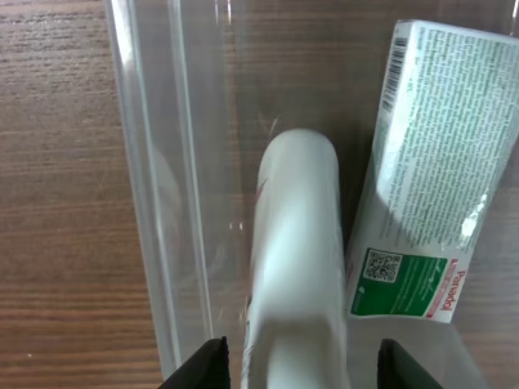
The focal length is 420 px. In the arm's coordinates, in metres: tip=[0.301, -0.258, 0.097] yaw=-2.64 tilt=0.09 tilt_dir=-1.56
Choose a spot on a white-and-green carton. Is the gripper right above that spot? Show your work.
White-and-green carton: pixel (464, 74)
Spot straight below the gripper: (295, 200)
Error right in the image ≈ 0.056 m
Error up in the image ≈ 0.058 m
Image right, in the arm's axes = (cos(yaw), sin(yaw)) = (cos(-2.64), sin(-2.64)) = (-0.877, -0.481)
Image up, in the arm's axes = (-sin(yaw), cos(yaw)) = (0.481, -0.877)
Move = error right × image right + error up × image up = 0.056 × (-0.877, -0.481) + 0.058 × (0.481, -0.877) = (-0.021, -0.078) m
Goal = tip + move = (0.301, -0.258) + (-0.021, -0.078) = (0.280, -0.336) m
Length of the move = √((-0.021)² + (-0.078)²) = 0.081 m
Lined up (within 0.02 m)? 0.081 ≥ 0.02, so no
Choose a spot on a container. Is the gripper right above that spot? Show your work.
Container: pixel (251, 56)
Spot straight below the gripper: (295, 200)
Error right in the image ≈ -0.018 m
Error up in the image ≈ 0.062 m
Image right, in the arm's axes = (cos(yaw), sin(yaw)) = (cos(-2.64), sin(-2.64)) = (-0.877, -0.481)
Image up, in the arm's axes = (-sin(yaw), cos(yaw)) = (0.481, -0.877)
Move = error right × image right + error up × image up = -0.018 × (-0.877, -0.481) + 0.062 × (0.481, -0.877) = (0.046, -0.046) m
Goal = tip + move = (0.301, -0.258) + (0.046, -0.046) = (0.347, -0.304) m
Length of the move = √(0.046² + (-0.046)²) = 0.065 m
Lined up (within 0.02 m)? 0.065 ≥ 0.02, so no
